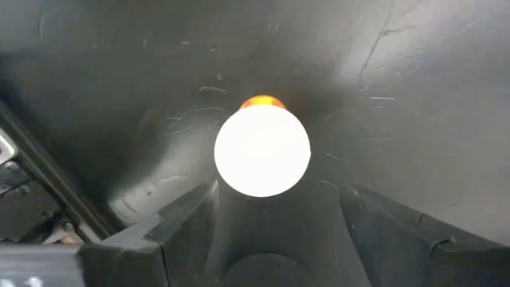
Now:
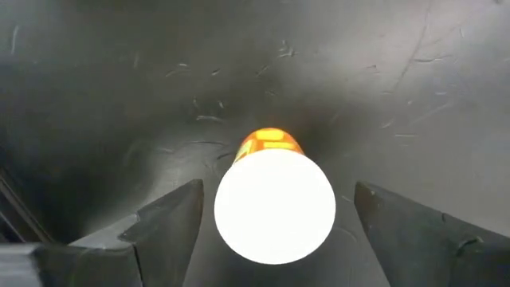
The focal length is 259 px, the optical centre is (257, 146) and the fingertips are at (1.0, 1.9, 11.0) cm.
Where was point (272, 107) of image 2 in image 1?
[264, 77]
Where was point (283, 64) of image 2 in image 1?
[272, 38]
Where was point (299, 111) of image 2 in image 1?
[287, 79]
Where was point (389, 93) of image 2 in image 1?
[364, 61]
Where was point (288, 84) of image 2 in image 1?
[277, 56]
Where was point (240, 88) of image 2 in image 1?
[235, 61]
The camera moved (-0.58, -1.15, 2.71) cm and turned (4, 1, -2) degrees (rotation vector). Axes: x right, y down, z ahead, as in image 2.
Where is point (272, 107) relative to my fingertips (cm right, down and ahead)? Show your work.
Match in image 1: (264, 77)
Lens distortion: small, but the parallax is too slight for a reliable depth
Depth by eye ≈ 14.9 cm
Right of the camera = (x - centre x) · depth / focal length = (272 - 257) · 14.9 / 259 = 0.9 cm
Down from the camera = (y - centre y) · depth / focal length = (107 - 146) · 14.9 / 259 = -2.2 cm
Offset = (right, down, depth) - fingertips = (0.9, -2.2, 14.9) - (1.0, 1.9, 11.0) = (-0.1, -4.1, 3.9) cm
Would closing now pinch that exact spot? no
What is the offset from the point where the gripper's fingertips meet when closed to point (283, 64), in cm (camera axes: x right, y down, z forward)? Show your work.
Match in image 1: (272, 38)
Lens distortion: small, but the parallax is too slight for a reliable depth
Depth by eye ≈ 14.3 cm
Right of the camera = (x - centre x) · depth / focal length = (283 - 257) · 14.3 / 259 = 1.4 cm
Down from the camera = (y - centre y) · depth / focal length = (64 - 146) · 14.3 / 259 = -4.5 cm
Offset = (right, down, depth) - fingertips = (1.4, -4.5, 14.3) - (1.0, 1.9, 11.0) = (0.4, -6.4, 3.3) cm
Would closing now pinch that exact spot? no
